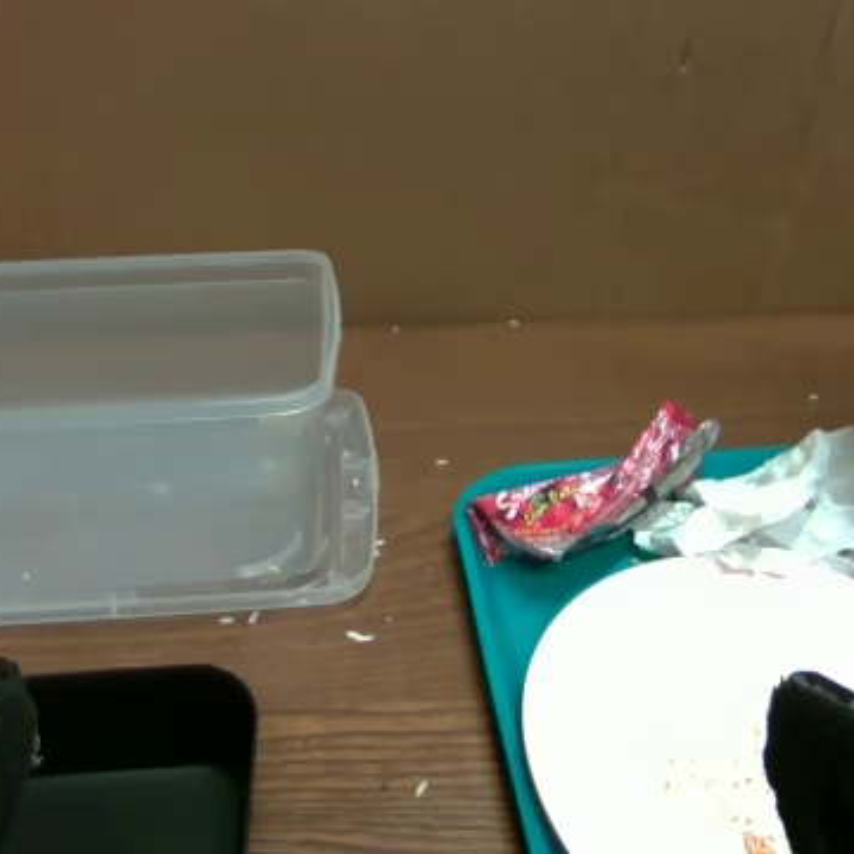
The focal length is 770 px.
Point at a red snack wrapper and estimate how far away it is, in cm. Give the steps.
Location: (539, 520)
Opposite edges: (482, 550), (718, 429)
Apparent span = sqrt((718 - 482)^2 + (550 - 429)^2) = 265 px
Real span: about 13.5 cm
Distance = focal length * real span / apparent span = 770 * 13.5 / 265 = 39.2 cm
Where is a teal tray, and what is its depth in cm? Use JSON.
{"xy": [520, 591], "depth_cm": 34.7}
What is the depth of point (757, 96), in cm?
54.3
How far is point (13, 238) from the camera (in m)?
0.570
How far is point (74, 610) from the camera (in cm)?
33.8
